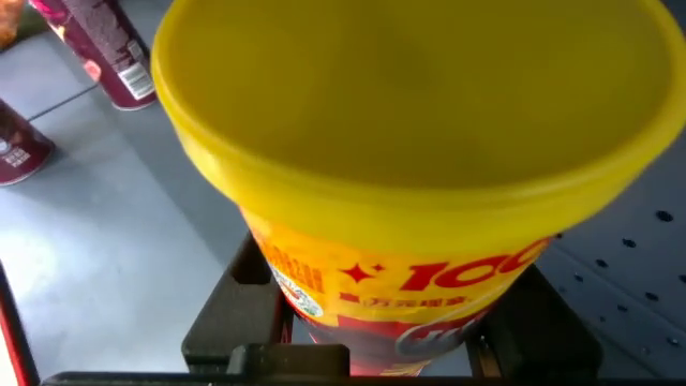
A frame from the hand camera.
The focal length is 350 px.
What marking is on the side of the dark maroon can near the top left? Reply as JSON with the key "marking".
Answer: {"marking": "barcode"}
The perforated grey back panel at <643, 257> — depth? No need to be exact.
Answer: ~17 centimetres
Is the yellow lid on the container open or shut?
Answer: It is shut.
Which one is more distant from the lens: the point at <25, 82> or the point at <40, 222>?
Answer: the point at <25, 82>
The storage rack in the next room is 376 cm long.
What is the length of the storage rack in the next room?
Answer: 376 cm
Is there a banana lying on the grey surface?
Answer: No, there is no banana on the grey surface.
